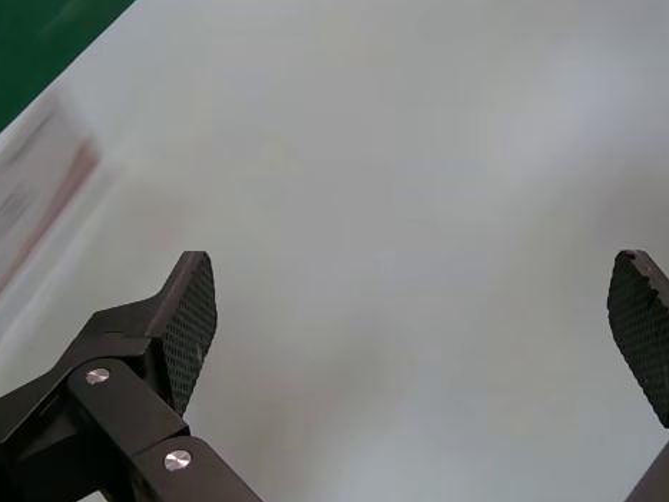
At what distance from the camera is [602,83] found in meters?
0.507

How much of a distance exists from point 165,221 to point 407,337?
18.8 cm

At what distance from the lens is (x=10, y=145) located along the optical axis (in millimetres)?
327

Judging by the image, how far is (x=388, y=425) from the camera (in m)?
0.433

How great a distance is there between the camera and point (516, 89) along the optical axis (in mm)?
495

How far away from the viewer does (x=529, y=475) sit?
17.47 inches

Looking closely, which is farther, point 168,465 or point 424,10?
point 424,10

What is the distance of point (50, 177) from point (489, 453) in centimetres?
34.4

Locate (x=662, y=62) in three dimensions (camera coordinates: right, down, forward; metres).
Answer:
(0.284, -0.163, 0.520)

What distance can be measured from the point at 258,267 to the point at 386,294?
0.093 metres

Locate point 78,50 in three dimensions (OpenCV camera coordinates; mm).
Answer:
(-182, -143, 447)

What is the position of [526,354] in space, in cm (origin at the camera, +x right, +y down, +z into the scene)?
(14.3, 7.7, 45.8)

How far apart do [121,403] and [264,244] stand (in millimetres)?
344

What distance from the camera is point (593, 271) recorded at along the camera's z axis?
47.6 centimetres

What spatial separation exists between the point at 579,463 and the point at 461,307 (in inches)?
5.63

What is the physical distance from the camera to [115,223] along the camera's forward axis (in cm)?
42.8

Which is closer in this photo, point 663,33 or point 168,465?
point 168,465

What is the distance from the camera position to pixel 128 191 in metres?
0.433

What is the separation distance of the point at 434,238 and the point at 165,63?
0.234 m

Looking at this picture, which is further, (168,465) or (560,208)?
(560,208)

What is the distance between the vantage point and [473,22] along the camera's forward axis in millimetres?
501
